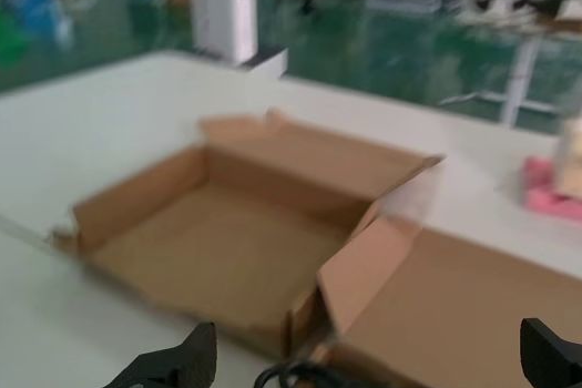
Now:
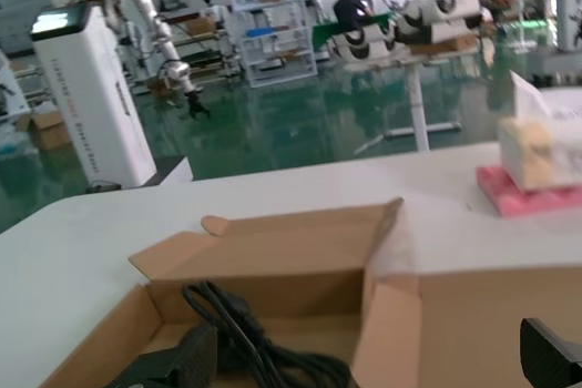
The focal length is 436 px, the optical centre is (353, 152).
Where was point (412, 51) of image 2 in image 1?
[538, 20]
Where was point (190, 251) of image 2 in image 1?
[246, 132]
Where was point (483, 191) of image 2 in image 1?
[520, 178]
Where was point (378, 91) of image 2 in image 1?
[492, 49]
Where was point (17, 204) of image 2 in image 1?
[139, 42]
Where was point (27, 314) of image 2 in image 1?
[114, 134]
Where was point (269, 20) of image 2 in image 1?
out of view
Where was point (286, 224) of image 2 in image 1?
[334, 141]
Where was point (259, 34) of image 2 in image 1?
out of view
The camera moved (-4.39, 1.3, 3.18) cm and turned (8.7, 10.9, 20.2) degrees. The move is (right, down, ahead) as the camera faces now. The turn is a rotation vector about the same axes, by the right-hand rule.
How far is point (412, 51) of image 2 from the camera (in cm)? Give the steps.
Same point in image 1: (538, 20)
Lens distortion: small
Without the rotation = (538, 20) rotated by (-8.7, -10.9, -20.2) degrees = (403, 57)
Parallax in x = 403 - 412 = -9 px, too small to triangulate
Estimated depth ~ 183.7 cm
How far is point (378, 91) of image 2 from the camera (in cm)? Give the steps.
Same point in image 1: (492, 49)
Lens distortion: small
Without the rotation = (492, 49) rotated by (-8.7, -10.9, -20.2) degrees = (374, 93)
Parallax in x = 374 - 378 = -4 px, too small to triangulate
Estimated depth ~ 469.2 cm
